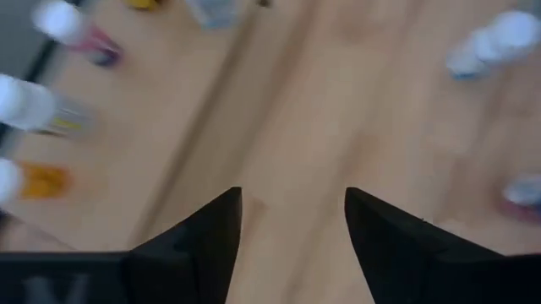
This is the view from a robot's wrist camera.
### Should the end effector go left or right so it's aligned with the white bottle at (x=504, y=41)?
The side of the gripper that the white bottle at (x=504, y=41) is on is the right.

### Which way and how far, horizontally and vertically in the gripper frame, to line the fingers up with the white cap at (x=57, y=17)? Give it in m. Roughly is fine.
In the gripper's frame, pointing the fingers straight at the white cap at (x=57, y=17) calls for a shift of 0.23 m to the left and 0.09 m up.

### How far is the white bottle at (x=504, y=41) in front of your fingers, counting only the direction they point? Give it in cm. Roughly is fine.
The approach-axis offset between the TCP and the white bottle at (x=504, y=41) is 21 cm.

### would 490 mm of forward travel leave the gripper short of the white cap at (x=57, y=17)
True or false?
False

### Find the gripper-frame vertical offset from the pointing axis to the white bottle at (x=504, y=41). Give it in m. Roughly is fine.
The up/down move of the end effector in its own frame that lines it up with the white bottle at (x=504, y=41) is 0.07 m up.

